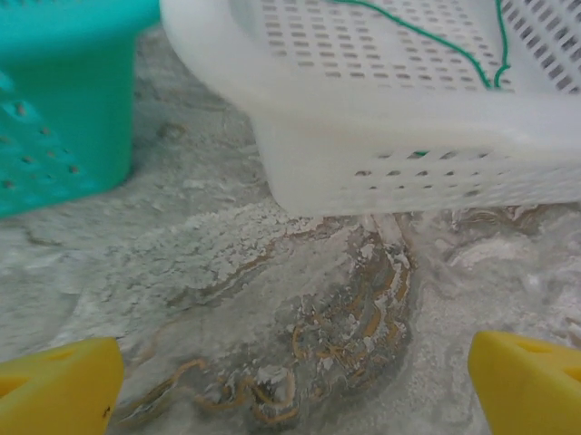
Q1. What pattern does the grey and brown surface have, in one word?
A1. Marbled

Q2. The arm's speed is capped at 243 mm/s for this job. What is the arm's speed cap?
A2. 243 mm/s

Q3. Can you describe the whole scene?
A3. Two perforated plastic baskets, one white and one teal, sit on a grey surface with swirling brown veins. A thin green string lies in the white one. Yellow gripper fingers show at the lower left and lower right edges.

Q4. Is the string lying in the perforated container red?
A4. No, the string is green.

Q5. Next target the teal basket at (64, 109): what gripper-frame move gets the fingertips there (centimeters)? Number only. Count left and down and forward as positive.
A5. (6.5, -5.8, 3.3)

